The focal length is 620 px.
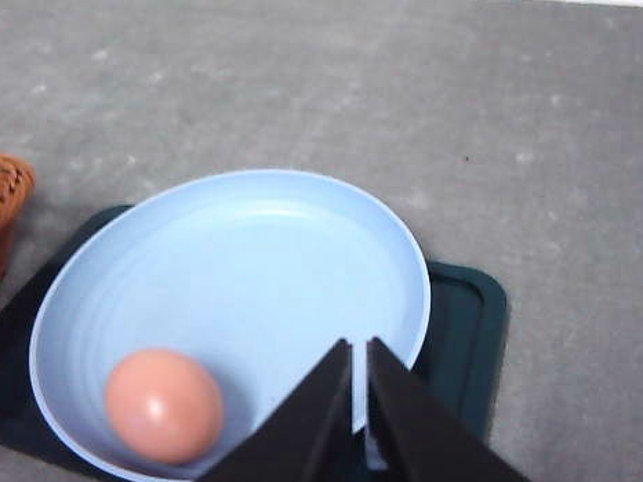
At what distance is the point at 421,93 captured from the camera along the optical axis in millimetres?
510

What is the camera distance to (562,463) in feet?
0.906

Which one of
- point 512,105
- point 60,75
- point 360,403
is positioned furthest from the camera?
point 60,75

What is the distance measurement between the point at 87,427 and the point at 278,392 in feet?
0.283

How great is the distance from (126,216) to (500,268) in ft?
0.725

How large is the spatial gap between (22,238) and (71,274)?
97 millimetres

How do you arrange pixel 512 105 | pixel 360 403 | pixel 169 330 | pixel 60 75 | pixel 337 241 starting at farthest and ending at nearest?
pixel 60 75 → pixel 512 105 → pixel 337 241 → pixel 169 330 → pixel 360 403

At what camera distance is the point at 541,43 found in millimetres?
556

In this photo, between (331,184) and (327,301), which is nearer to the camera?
(327,301)

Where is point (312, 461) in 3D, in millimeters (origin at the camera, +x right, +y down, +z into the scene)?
(-1, 27, 79)

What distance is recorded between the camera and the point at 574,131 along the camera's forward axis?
452 millimetres

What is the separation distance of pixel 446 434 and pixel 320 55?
0.526 metres

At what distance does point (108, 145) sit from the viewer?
49.2 cm

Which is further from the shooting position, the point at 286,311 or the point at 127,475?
the point at 286,311

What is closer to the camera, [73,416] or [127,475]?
[127,475]

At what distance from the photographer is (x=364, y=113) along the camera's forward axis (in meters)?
0.494

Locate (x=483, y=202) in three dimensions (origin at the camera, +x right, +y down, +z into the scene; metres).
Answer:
(0.107, -0.025, 0.404)

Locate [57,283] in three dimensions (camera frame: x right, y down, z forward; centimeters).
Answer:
(-13.8, 2.2, 34.0)

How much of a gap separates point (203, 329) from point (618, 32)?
0.467m

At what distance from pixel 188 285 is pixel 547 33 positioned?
0.414 m

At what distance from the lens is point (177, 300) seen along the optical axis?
35.7 cm

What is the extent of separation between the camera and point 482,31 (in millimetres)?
581

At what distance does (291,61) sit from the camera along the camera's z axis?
1.870 feet
